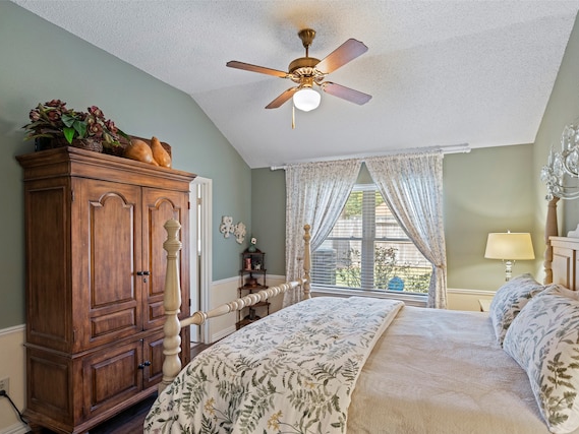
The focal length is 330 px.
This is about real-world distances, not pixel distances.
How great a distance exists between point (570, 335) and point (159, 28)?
3126mm

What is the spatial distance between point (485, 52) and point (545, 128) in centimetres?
101

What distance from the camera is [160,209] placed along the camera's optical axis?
106 inches

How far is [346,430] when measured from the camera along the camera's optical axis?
46.3 inches

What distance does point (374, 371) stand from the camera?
141 cm

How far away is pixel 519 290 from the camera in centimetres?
194

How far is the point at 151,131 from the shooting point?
11.0 feet

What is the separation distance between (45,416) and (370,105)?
148 inches

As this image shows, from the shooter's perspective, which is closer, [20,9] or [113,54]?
[20,9]

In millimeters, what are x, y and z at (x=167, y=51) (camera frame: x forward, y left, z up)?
(2926, 1063, 1452)

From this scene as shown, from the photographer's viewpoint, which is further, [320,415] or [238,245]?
[238,245]

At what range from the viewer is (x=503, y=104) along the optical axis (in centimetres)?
321

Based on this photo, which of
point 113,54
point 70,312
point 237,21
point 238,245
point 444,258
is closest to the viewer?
point 70,312

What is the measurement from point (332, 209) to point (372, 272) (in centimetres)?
100

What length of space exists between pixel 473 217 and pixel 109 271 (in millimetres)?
3667

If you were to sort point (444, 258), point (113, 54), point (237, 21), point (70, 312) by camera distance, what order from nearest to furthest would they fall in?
point (70, 312)
point (237, 21)
point (113, 54)
point (444, 258)

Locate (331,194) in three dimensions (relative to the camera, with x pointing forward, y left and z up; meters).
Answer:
(4.45, -0.57, 0.30)

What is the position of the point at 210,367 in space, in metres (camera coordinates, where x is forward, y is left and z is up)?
(1.50, 0.35, -0.68)

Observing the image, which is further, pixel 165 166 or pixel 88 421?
pixel 165 166

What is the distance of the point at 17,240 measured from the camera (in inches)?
91.1

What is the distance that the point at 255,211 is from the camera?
5000mm

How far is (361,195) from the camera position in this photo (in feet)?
14.5

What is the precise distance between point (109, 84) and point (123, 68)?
246 mm
